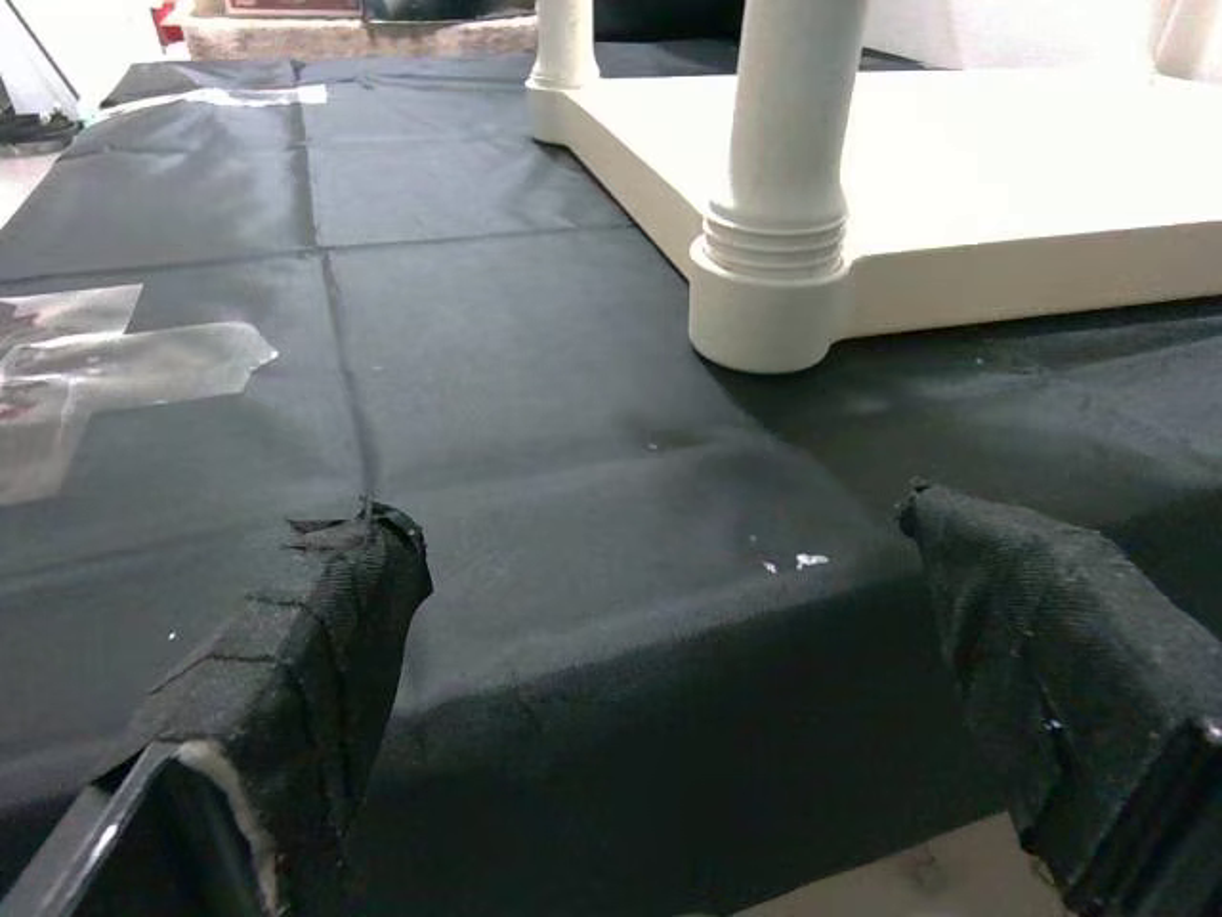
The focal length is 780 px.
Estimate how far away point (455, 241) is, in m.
0.376
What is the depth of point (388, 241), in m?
0.374
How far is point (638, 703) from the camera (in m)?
0.173
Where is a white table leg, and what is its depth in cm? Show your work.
Position in the image: (566, 65)
Edge pixels: (533, 71), (598, 71)
Apparent span = 598 - 533 = 65 px
True span ≈ 4.2 cm
Distance = focal length * true span / apparent span = 780 * 4.2 / 65 = 50.4 cm
